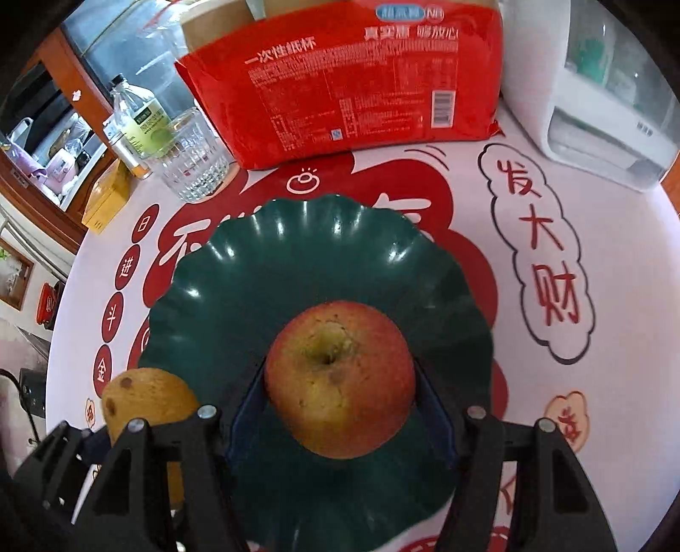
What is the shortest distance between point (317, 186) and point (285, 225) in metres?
0.066

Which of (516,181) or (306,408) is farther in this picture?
(516,181)

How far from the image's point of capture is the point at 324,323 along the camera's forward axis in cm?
9.8

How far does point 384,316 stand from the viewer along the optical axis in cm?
10.4

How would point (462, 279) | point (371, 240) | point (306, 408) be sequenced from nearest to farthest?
1. point (306, 408)
2. point (462, 279)
3. point (371, 240)

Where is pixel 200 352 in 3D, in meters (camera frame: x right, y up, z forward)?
(-0.103, -0.044, 0.167)

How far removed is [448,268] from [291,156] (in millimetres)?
183

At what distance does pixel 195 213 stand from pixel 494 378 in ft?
1.021

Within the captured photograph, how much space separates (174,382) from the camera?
3.99 inches

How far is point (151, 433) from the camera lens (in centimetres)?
6.0

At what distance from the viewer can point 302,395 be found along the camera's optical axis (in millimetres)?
80

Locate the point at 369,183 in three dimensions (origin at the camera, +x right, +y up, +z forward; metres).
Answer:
(0.025, 0.094, 0.209)

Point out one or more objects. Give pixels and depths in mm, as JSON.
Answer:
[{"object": "red-yellow apple", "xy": [340, 378], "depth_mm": 81}, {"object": "pear", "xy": [145, 399], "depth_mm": 83}]

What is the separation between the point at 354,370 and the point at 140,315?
244 mm

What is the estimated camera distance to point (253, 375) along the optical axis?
0.096 meters

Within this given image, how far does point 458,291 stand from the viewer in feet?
0.437

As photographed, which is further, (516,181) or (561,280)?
(516,181)

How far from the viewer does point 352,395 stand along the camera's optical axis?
7.8 cm
